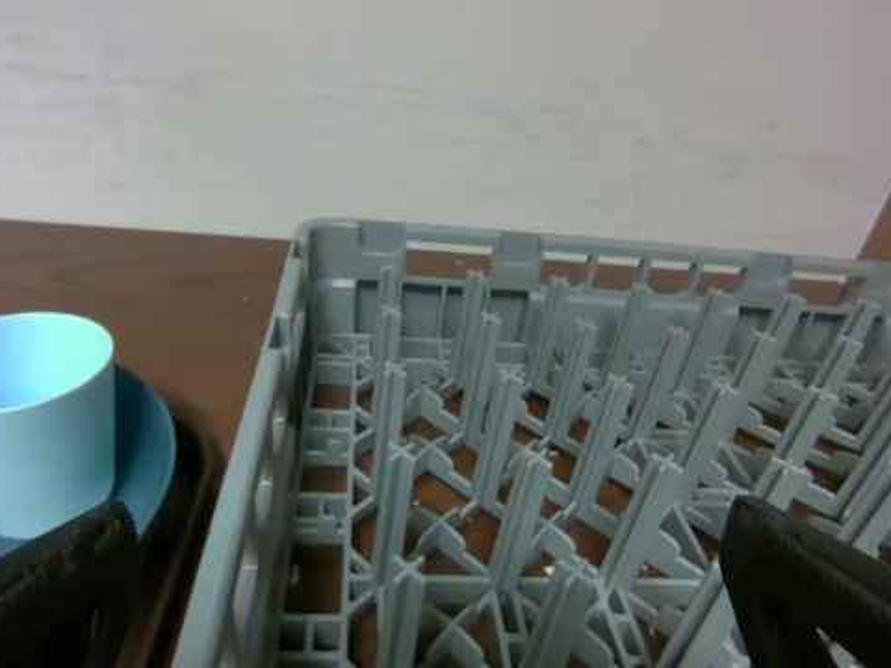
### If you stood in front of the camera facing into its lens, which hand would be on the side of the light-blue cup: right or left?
Right

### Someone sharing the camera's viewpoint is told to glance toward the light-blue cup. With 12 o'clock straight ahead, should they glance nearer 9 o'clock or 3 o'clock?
9 o'clock

